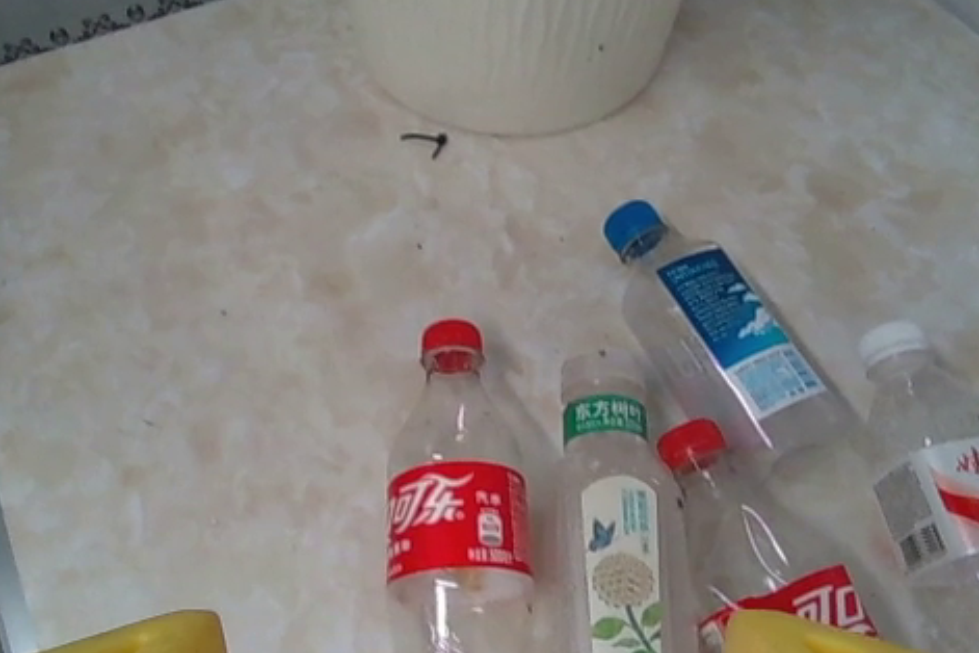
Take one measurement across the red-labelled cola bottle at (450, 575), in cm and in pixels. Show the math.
Actual size ≈ 5.8 cm
Edge pixels: (389, 575), (531, 575)
Size in pixels = 531 - 389 = 142 px
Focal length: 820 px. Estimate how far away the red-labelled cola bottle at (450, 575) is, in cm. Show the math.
Depth = focal length * actual size / size in pixels = 820 * 5.8 / 142 = 33.5 cm
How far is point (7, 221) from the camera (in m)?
0.483
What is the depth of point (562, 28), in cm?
45.0
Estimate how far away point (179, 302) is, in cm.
45.6
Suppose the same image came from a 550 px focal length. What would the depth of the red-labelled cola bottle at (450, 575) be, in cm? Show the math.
Depth = focal length * actual size / size in pixels = 550 * 5.8 / 142 = 22.5 cm
